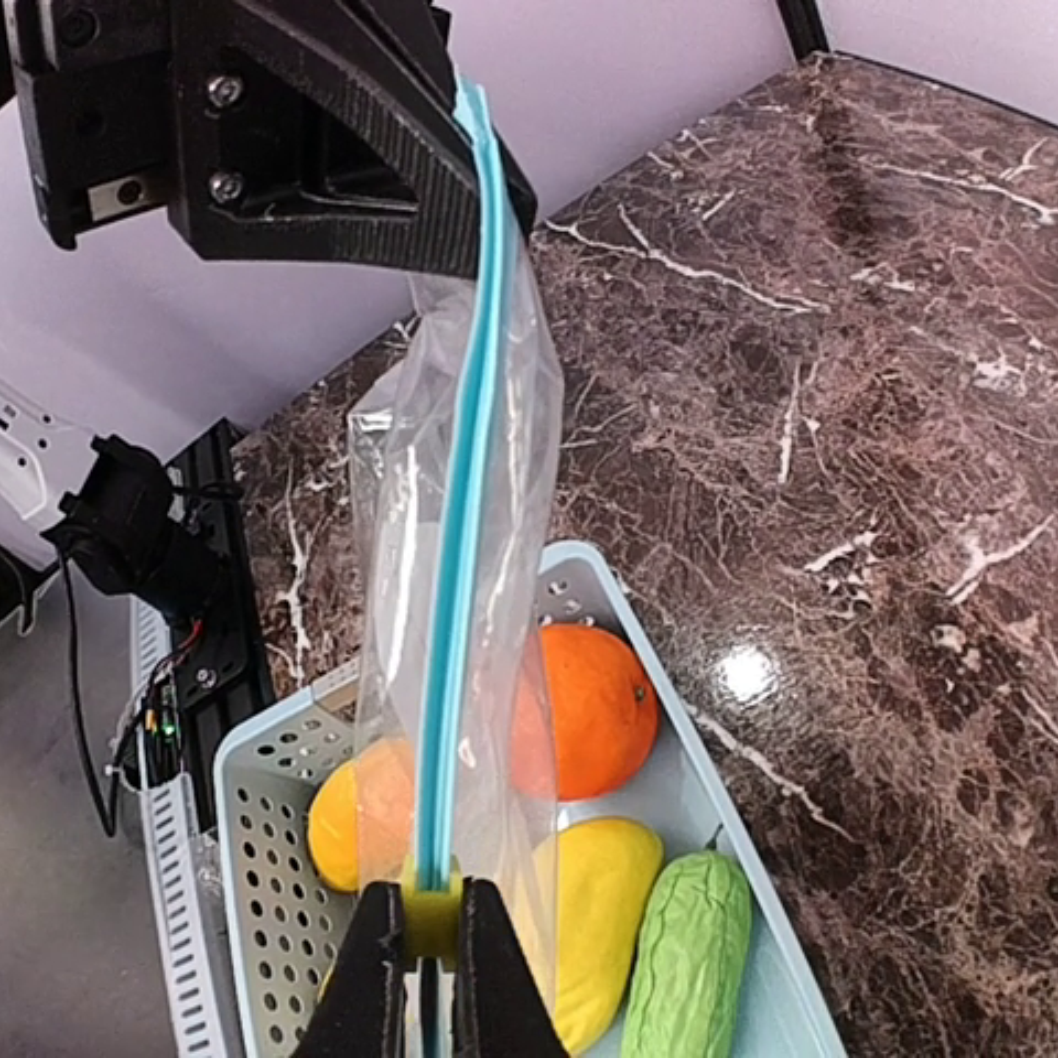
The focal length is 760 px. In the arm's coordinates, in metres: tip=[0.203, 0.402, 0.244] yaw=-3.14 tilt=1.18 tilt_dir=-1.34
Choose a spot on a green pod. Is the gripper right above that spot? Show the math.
Green pod: pixel (693, 948)
Spot straight below the gripper: (431, 914)
Gap right in the picture: about -0.001 m
Gap up in the picture: about 0.010 m, after correcting for the viewing angle (in raw pixels, the point is below the landing spot)
Picture right, in the arm's axes = (cos(yaw), sin(yaw)) = (cos(-3.14), sin(-3.14)) = (-1.000, -0.002)
Picture up, in the arm's axes = (-sin(yaw), cos(yaw)) = (0.002, -1.000)
Move = gap right * picture right + gap up * picture up = -0.001 * (-1.000, -0.002) + 0.010 * (0.002, -1.000) = (0.001, -0.010) m
New position = tip + move = (0.203, 0.402) + (0.001, -0.010) = (0.204, 0.392) m
Length of the move = sqrt(0.001^2 + (-0.010)^2) = 0.010 m
Lined up (within 0.02 m)? 0.010 < 0.02, so yes
